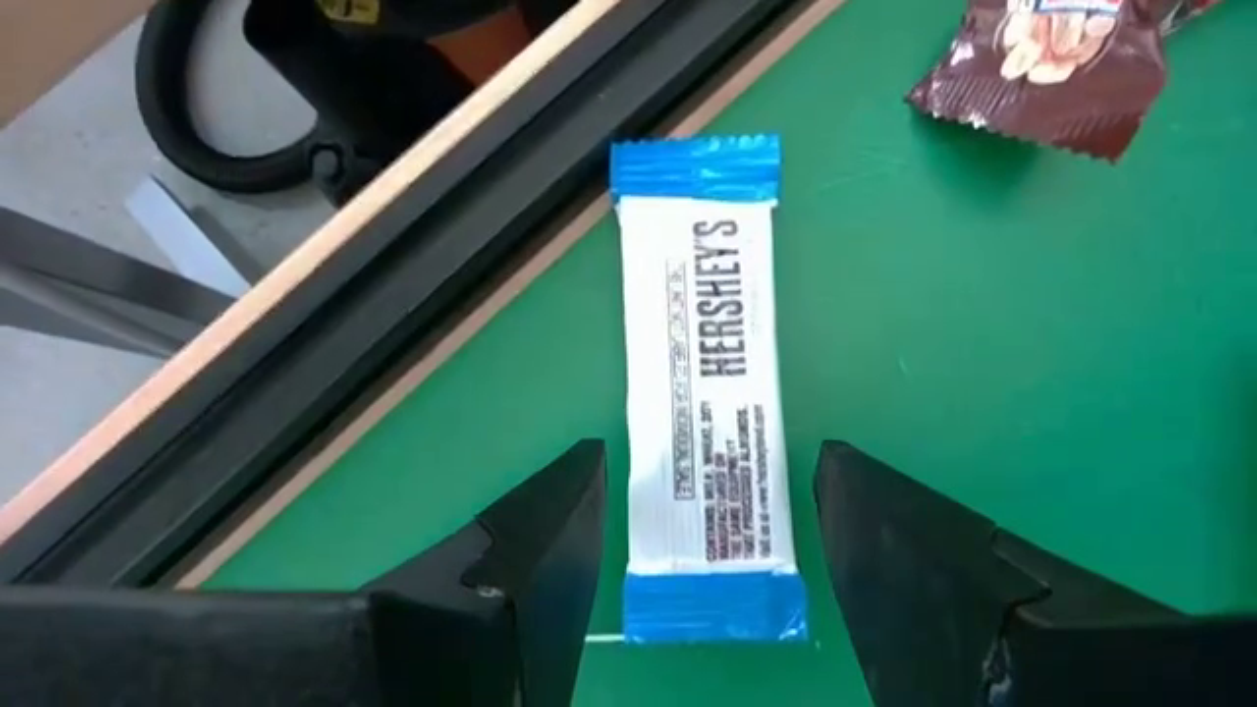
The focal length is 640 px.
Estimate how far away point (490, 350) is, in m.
0.131
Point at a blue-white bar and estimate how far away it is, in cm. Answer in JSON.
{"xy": [708, 383], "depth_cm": 11.7}
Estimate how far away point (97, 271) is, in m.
0.577
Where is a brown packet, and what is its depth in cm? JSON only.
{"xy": [1041, 69], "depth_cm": 11.4}
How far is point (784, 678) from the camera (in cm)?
11.8
